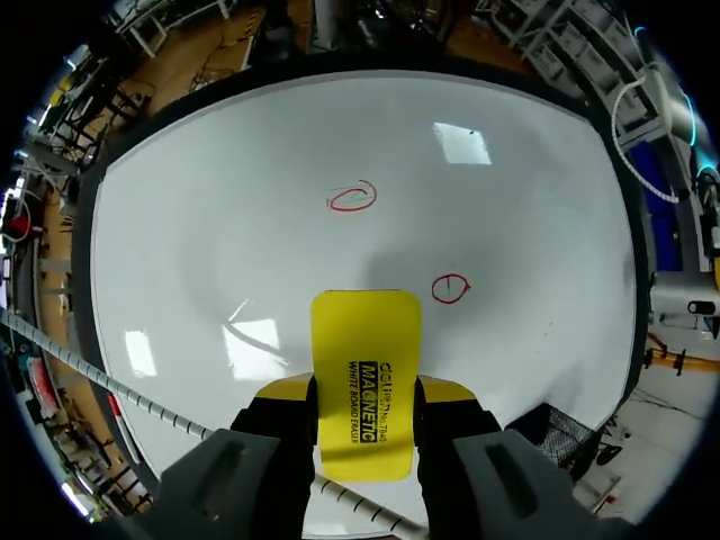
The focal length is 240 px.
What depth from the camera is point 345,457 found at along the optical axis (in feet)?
0.28

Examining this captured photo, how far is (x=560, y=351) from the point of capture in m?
0.20

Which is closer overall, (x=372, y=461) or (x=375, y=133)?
(x=372, y=461)

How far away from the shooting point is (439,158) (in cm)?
19.3

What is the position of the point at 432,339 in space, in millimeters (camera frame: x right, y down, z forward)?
(55, 53, 187)

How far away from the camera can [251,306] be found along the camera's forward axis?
178 millimetres

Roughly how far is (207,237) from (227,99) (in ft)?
0.56

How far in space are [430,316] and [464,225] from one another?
3.33 inches

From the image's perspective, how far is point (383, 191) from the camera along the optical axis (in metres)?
0.19

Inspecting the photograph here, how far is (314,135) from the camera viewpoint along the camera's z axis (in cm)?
18.6

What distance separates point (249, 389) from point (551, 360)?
316 mm

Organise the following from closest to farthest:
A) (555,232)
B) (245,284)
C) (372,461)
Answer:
1. (372,461)
2. (245,284)
3. (555,232)

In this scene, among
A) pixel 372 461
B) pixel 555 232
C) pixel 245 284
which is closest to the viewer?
pixel 372 461

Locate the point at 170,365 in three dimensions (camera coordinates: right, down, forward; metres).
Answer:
(-0.199, 0.092, 0.167)

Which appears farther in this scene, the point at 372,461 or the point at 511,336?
the point at 511,336

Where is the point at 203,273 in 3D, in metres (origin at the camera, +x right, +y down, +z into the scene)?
(-0.144, -0.001, 0.175)

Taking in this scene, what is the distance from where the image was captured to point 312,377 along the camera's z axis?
0.297 ft

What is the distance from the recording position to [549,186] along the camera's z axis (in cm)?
20.4

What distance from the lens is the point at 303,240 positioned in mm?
183

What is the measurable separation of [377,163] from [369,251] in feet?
0.26

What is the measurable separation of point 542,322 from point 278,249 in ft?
0.88

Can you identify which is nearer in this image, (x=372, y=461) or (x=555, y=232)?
(x=372, y=461)

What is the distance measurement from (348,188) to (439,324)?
136 millimetres
